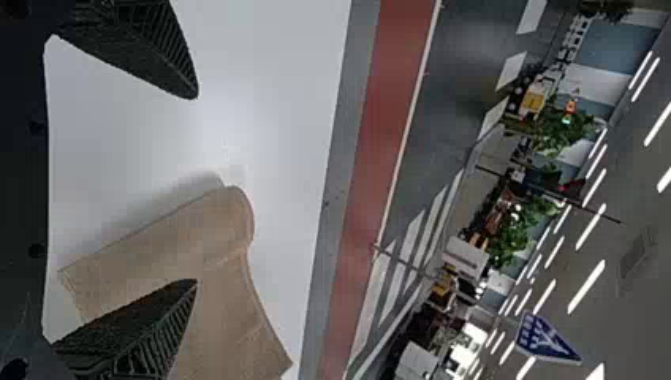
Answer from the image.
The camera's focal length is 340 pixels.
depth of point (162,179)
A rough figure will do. 0.35 meters.
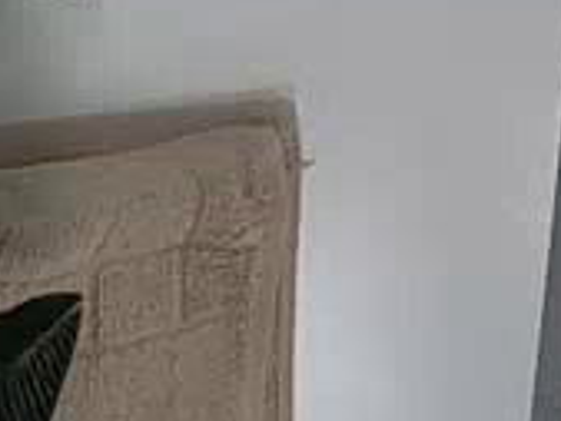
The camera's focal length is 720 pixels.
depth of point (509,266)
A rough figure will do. 0.38 meters.
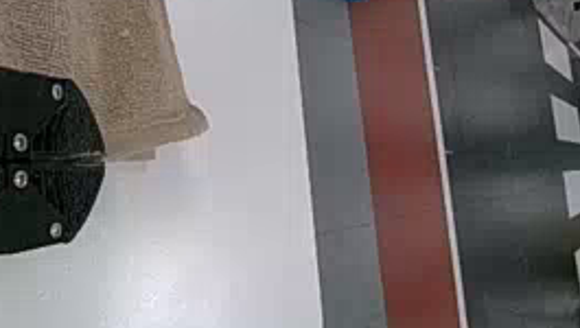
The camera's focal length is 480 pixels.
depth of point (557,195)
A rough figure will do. 5.46 meters.
